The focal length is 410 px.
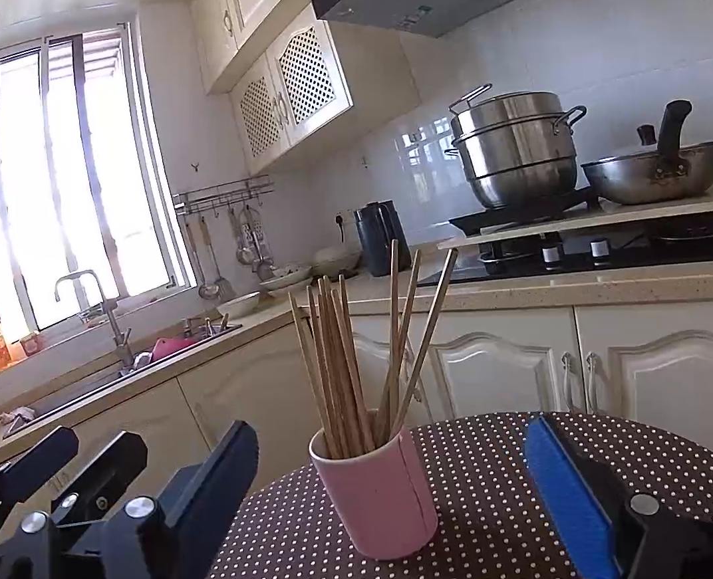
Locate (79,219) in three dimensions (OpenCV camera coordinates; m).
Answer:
(-1.139, -0.301, 1.388)

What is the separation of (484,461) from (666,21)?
3.713 feet

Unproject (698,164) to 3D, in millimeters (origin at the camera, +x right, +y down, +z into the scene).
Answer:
(576, -229, 498)

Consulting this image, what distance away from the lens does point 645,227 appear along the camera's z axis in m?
0.70

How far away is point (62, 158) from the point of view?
4.390 ft

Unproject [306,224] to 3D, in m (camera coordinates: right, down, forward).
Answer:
(-0.233, -0.304, 1.900)

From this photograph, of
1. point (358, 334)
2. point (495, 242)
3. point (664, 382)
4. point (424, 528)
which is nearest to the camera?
point (424, 528)

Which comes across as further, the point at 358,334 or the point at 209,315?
the point at 209,315

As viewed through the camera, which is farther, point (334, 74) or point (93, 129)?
point (93, 129)

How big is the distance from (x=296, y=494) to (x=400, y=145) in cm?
135.7

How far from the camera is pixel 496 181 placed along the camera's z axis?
850 mm

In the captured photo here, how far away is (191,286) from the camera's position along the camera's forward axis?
1.59 metres

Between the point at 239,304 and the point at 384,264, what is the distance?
0.54 metres

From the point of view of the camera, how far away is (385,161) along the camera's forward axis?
5.214ft

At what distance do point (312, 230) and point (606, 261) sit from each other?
145.0cm

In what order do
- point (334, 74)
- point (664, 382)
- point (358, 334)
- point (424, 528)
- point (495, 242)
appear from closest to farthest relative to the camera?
point (424, 528)
point (664, 382)
point (495, 242)
point (358, 334)
point (334, 74)

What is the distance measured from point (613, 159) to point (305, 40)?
1.08m

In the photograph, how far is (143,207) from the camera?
1556 mm

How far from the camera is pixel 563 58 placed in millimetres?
928

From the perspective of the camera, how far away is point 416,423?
1008 mm

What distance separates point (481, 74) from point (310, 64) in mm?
566

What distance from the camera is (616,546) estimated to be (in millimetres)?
59

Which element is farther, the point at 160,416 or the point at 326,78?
the point at 326,78
